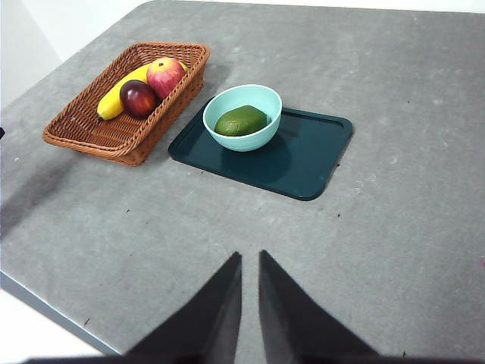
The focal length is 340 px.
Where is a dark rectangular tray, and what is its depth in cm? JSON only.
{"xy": [302, 155], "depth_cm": 50.3}
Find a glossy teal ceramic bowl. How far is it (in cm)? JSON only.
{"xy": [244, 143], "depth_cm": 49.0}
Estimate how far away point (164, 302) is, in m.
0.403
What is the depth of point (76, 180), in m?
0.570
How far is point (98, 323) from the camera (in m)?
0.404
